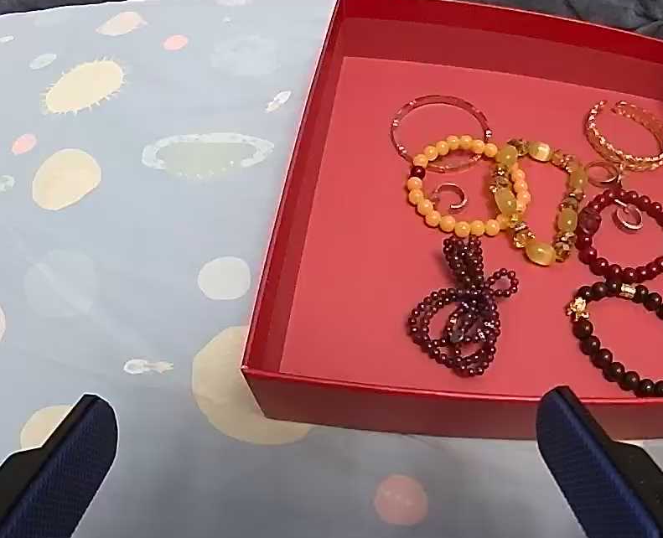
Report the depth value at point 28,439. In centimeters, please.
Approximately 18.2 centimeters

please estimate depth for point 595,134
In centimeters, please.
Approximately 26.8 centimeters

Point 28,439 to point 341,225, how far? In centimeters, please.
Approximately 17.2 centimeters

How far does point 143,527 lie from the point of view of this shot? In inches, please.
Approximately 6.6 inches

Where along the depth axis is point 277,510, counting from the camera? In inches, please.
Approximately 6.8 inches

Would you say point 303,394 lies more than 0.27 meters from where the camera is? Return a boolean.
False

